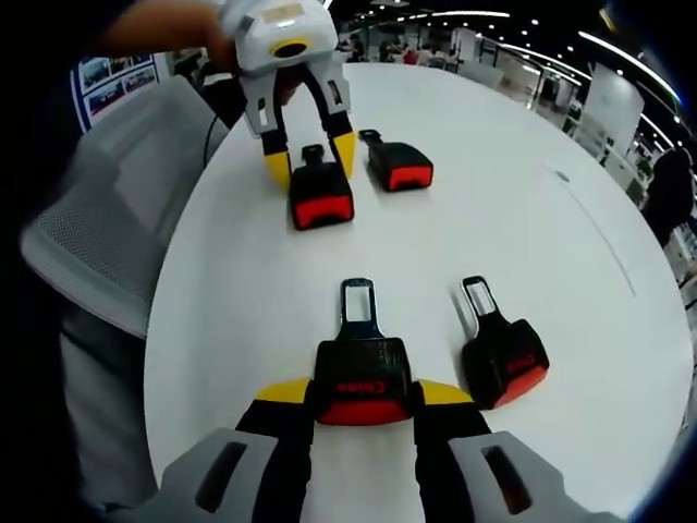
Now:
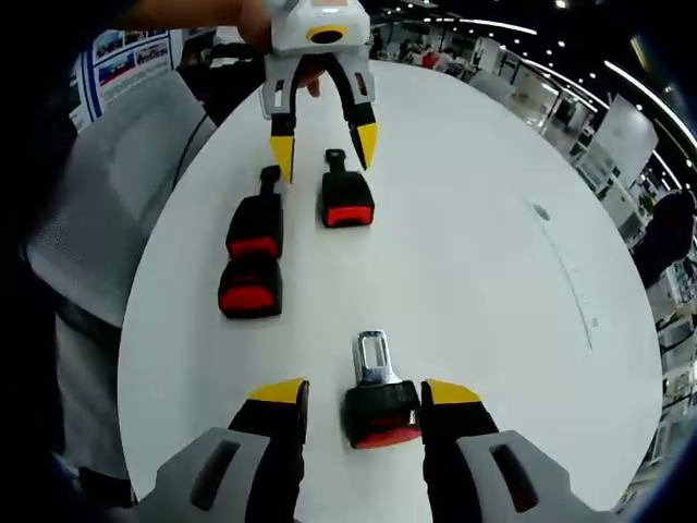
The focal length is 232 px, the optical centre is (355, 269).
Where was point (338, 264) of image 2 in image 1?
[410, 225]
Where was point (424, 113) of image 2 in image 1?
[431, 101]
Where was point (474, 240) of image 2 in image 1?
[518, 199]
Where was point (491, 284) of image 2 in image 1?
[545, 235]
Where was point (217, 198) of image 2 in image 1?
[251, 183]
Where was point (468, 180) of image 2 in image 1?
[493, 151]
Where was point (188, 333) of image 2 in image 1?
[242, 326]
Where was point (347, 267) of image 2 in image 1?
[421, 227]
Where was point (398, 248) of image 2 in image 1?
[460, 208]
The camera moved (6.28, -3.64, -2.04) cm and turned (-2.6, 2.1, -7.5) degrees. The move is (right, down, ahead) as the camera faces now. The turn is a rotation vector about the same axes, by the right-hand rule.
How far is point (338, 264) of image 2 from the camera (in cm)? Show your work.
Same point in image 1: (410, 225)
Lens distortion: small
Without the rotation = (410, 225) rotated by (2.6, -2.1, 7.5) degrees = (408, 221)
Shift in x = 408 - 338 = 70 px
Pixels from centre = 408 - 355 = 53 px
Depth = (focal length × move right - pixels from centre × move ahead) / shift = (232 × 6.28 - 53 × (-2.04)) / 70 = (1456.96 - (-108.12)) / 70 = 1565.08 / 70 = 22.4 cm
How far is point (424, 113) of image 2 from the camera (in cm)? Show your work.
Same point in image 1: (431, 101)
Lens distortion: too large to triangulate
Depth by eye ≈ 46.2 cm
